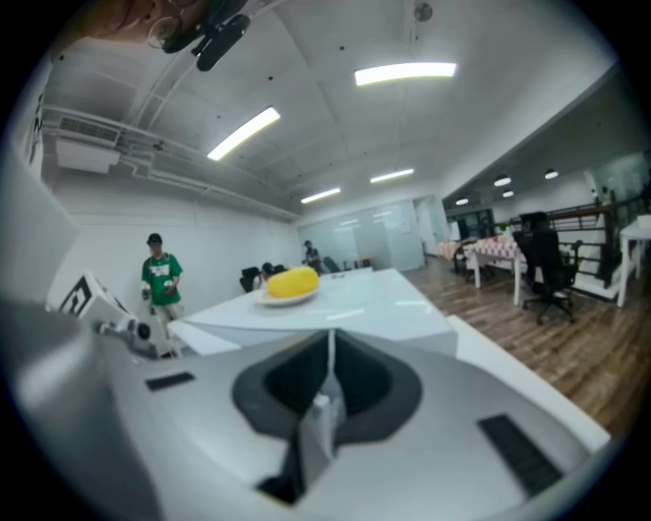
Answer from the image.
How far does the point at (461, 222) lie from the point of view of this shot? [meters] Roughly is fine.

2.5

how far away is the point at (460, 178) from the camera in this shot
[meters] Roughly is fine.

3.0

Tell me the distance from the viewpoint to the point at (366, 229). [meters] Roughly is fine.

5.1

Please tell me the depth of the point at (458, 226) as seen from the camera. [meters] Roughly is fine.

2.5

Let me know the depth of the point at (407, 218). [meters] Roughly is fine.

4.7

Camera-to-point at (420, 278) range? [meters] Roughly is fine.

3.5

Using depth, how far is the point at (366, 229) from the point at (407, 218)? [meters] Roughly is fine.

1.4

